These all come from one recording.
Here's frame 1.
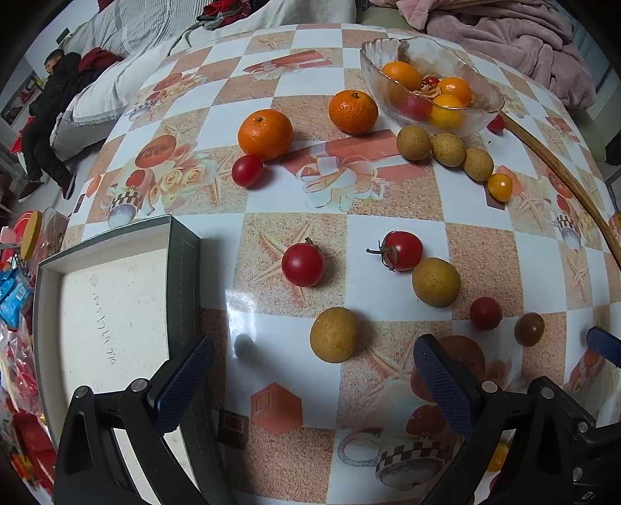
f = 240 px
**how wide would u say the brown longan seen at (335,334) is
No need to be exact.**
1 in

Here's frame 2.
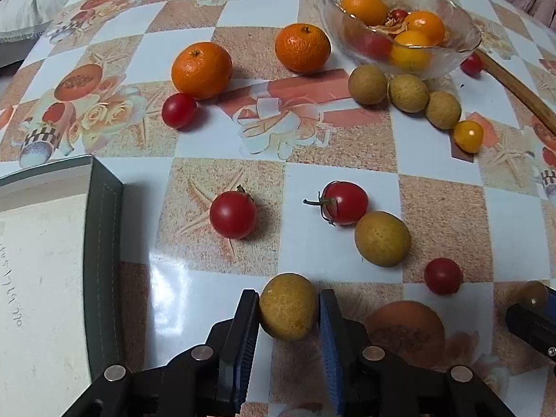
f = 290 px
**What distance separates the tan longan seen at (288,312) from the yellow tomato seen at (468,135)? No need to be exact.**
6 in

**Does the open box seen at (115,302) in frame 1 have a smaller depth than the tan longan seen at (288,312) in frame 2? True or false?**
false

